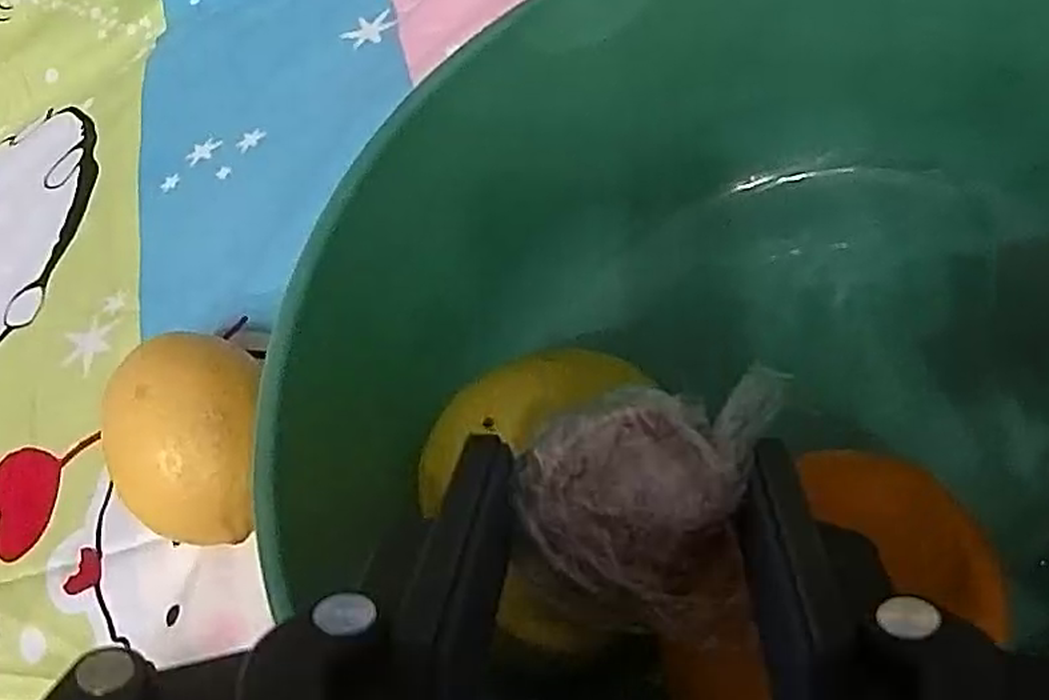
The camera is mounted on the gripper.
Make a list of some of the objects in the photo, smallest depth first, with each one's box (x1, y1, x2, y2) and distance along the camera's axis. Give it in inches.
1. yellow lemon: [419, 348, 652, 517]; 5.9 in
2. yellow lemon: [100, 333, 260, 545]; 6.8 in

